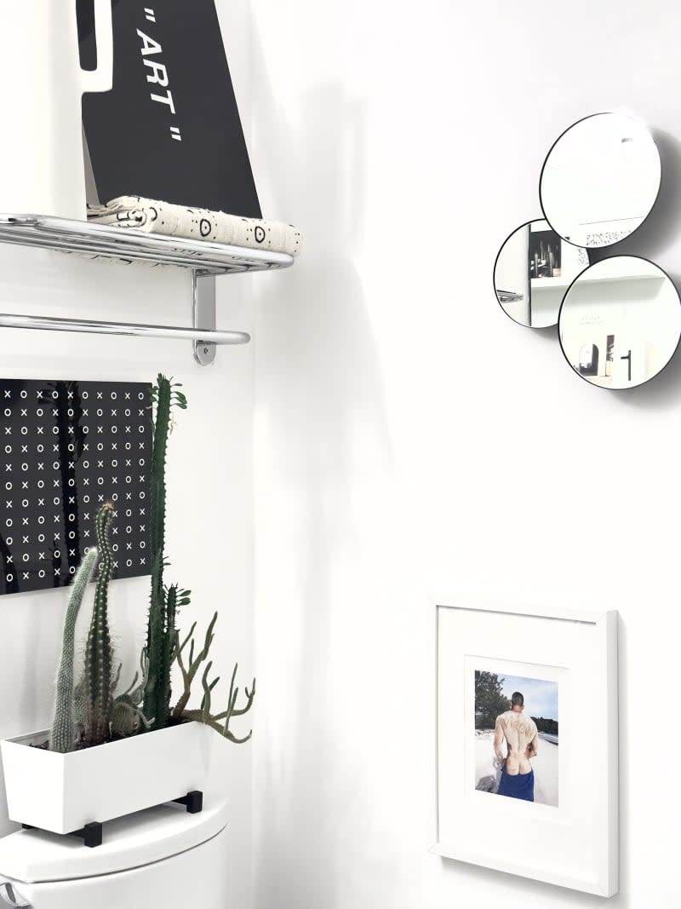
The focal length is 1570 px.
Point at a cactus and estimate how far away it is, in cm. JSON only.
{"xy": [159, 592], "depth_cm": 227.6}
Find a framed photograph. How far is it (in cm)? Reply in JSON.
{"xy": [528, 742], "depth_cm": 232.6}
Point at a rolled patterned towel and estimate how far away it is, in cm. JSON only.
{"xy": [196, 225], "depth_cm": 225.4}
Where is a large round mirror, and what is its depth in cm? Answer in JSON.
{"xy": [600, 180], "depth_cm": 221.6}
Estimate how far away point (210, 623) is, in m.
2.56
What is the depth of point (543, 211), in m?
2.27
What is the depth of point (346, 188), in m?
2.56
